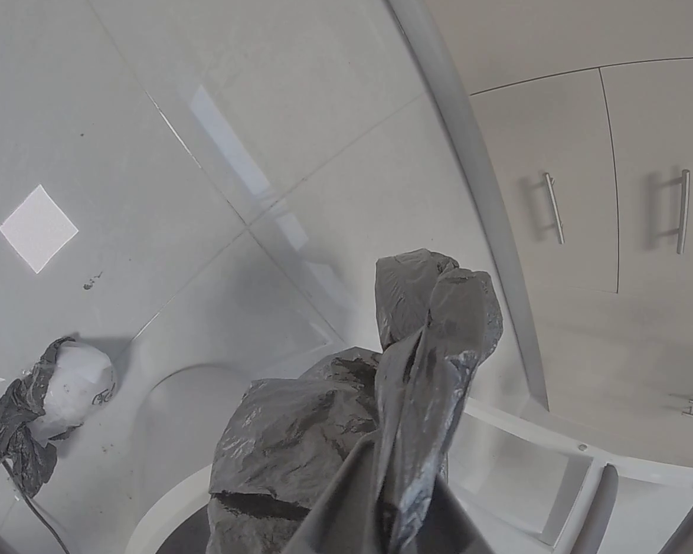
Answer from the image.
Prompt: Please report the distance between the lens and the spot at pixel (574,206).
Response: 45 centimetres

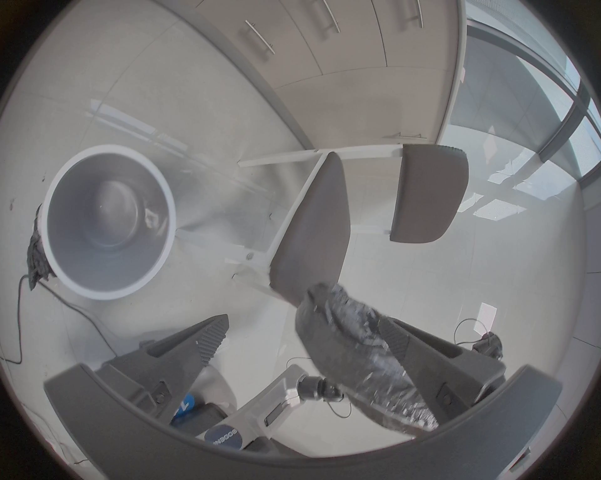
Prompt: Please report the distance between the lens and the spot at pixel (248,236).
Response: 75 centimetres

